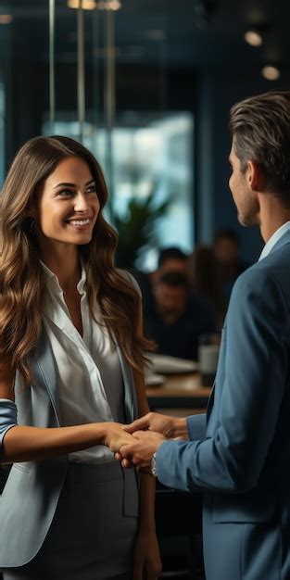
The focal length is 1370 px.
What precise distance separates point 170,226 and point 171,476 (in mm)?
16595

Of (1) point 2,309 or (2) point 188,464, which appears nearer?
(2) point 188,464

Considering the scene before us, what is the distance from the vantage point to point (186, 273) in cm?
938

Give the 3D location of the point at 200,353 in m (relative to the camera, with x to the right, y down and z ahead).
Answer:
(0.25, 0.28, 6.05)

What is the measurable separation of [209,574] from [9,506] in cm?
54

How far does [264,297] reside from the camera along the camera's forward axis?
2300 millimetres

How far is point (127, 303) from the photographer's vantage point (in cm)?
319

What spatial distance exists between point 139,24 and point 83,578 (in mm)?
11462

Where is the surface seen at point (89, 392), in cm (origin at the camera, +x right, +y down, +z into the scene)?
(-12, 22, 298)

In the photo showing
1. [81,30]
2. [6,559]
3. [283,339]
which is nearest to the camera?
[283,339]

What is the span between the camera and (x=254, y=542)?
2434 mm

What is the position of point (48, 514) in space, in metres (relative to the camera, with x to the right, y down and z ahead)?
(-0.20, 0.47, 2.86)

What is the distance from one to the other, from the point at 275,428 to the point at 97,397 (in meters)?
0.68

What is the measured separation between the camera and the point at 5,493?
2.97 meters

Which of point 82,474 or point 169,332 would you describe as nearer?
point 82,474

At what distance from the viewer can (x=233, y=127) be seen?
8.35ft

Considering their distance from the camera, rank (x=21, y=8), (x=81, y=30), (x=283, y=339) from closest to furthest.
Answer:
1. (x=283, y=339)
2. (x=81, y=30)
3. (x=21, y=8)

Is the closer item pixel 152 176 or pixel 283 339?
pixel 283 339

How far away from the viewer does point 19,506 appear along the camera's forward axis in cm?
290

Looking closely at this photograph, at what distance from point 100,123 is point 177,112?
9.70m

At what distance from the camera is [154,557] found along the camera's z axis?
2.98m

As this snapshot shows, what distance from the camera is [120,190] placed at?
1454 centimetres

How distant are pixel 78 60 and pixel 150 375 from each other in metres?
1.60
